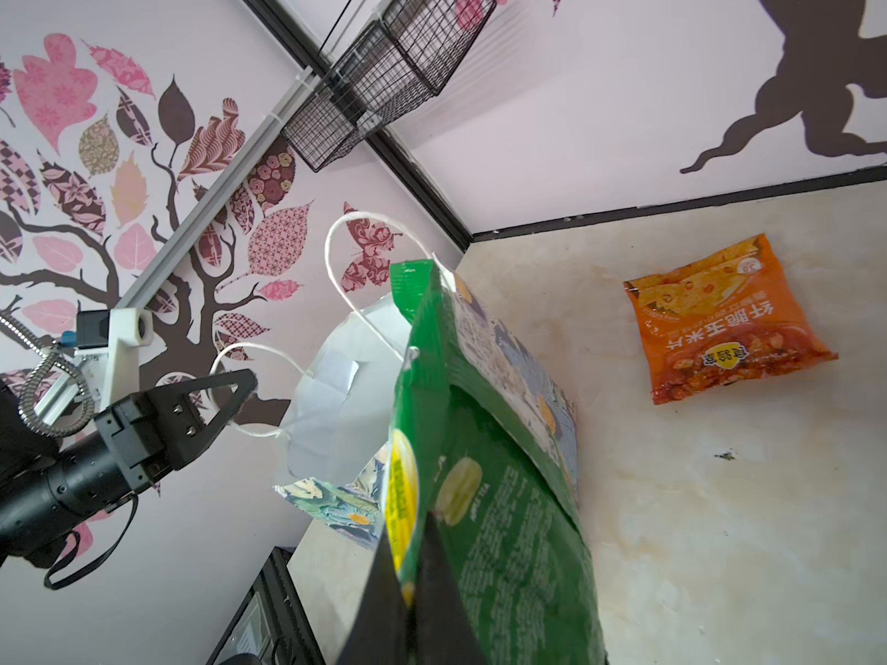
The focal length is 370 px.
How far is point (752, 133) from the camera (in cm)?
43.0
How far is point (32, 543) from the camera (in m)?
0.29
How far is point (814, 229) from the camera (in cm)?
37.6
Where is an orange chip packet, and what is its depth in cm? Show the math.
Location: (725, 328)
Edges: (711, 256), (745, 378)
Span in pixels = sqrt((745 - 711)^2 + (378 - 256)^2) = 127 px
Actual span: about 13.1 cm
Depth = focal length * actual span / span in pixels = 370 * 13.1 / 127 = 38.2 cm
